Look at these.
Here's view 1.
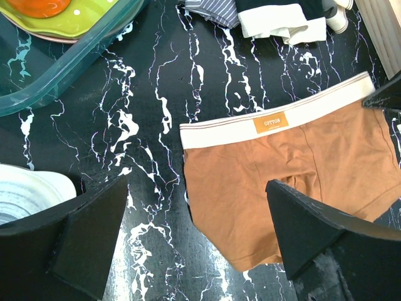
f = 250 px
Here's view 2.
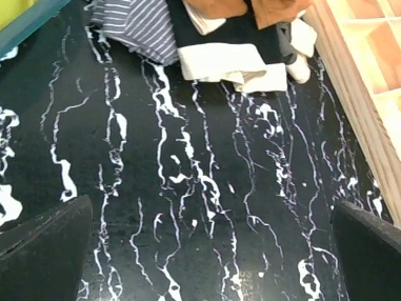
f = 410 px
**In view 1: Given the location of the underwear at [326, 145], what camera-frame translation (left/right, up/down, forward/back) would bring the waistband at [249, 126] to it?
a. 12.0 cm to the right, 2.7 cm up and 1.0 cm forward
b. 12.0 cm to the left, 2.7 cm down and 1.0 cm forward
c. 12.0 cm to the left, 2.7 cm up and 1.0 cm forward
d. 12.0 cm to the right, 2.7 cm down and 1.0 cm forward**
d. 12.0 cm to the right, 2.7 cm down and 1.0 cm forward

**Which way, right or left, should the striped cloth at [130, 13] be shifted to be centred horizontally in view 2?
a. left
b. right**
b. right

